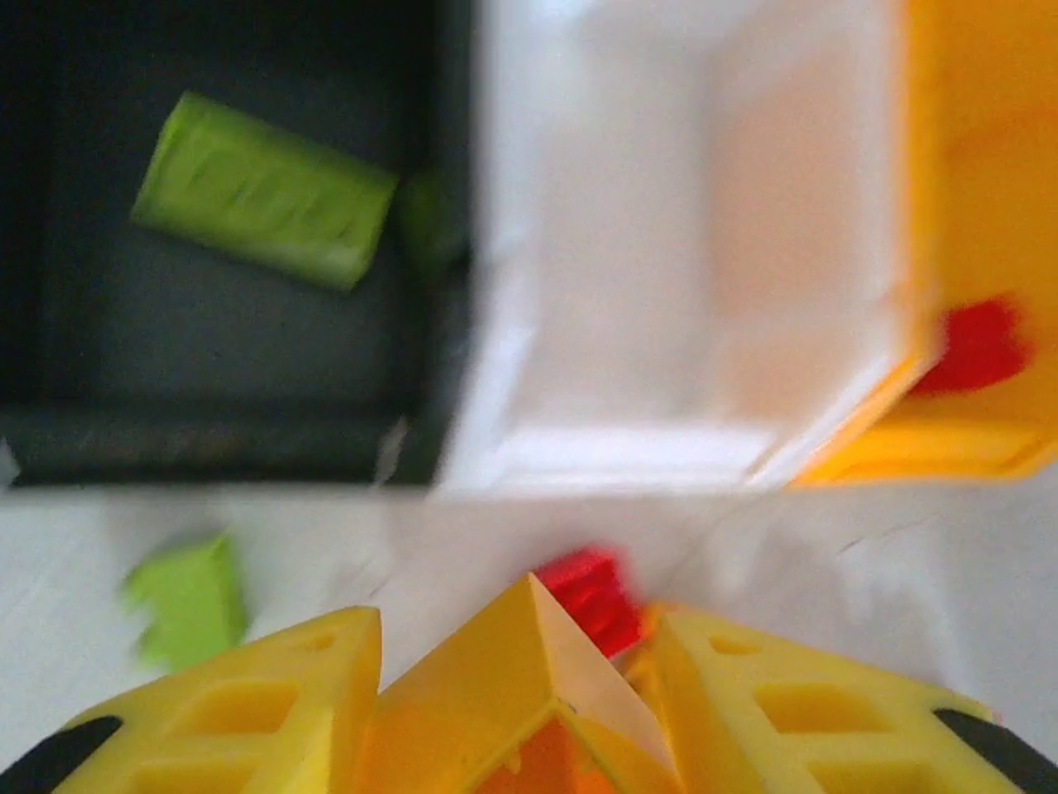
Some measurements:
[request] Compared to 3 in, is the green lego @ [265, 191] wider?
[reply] no
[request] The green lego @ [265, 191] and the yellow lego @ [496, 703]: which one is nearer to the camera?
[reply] yellow lego
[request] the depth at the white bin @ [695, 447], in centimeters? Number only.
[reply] 20.1
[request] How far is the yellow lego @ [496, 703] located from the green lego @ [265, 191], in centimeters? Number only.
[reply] 16.5
